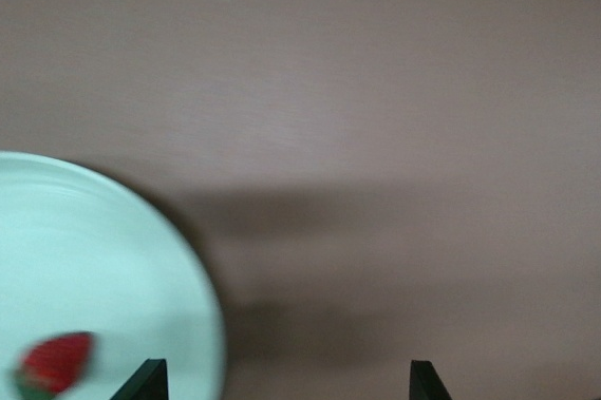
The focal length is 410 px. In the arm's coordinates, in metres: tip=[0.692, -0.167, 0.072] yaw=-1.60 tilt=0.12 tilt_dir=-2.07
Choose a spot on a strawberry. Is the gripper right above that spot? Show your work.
Strawberry: pixel (51, 367)
Spot straight below the gripper: (283, 300)
Offset right in the image ~ -0.119 m
Offset up in the image ~ -0.018 m
Image right, in the arm's axes = (cos(yaw), sin(yaw)) = (cos(-1.60), sin(-1.60)) = (-0.029, -1.000)
Image up, in the arm's axes = (-sin(yaw), cos(yaw)) = (1.000, -0.029)
Move = offset right * image right + offset up * image up = -0.119 * (-0.029, -1.000) + (-0.018) * (1.000, -0.029) = (-0.015, 0.120) m
Target = tip + move = (0.692, -0.167) + (-0.015, 0.120) = (0.677, -0.047) m
Distance to move = sqrt((-0.015)**2 + 0.120**2) = 0.121 m
Lined up (within 0.02 m)? 0.121 >= 0.02, so no
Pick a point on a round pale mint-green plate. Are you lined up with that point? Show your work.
Round pale mint-green plate: pixel (76, 254)
Spot straight below the gripper: (283, 300)
Offset right in the image ~ -0.112 m
Offset up in the image ~ 0.034 m
Image right, in the arm's axes = (cos(yaw), sin(yaw)) = (cos(-1.60), sin(-1.60)) = (-0.029, -1.000)
Image up, in the arm's axes = (-sin(yaw), cos(yaw)) = (1.000, -0.029)
Move = offset right * image right + offset up * image up = -0.112 * (-0.029, -1.000) + 0.034 * (1.000, -0.029) = (0.037, 0.111) m
Target = tip + move = (0.692, -0.167) + (0.037, 0.111) = (0.729, -0.056) m
Distance to move = sqrt(0.037**2 + 0.111**2) = 0.117 m
Lined up (within 0.02 m)? 0.117 >= 0.02, so no
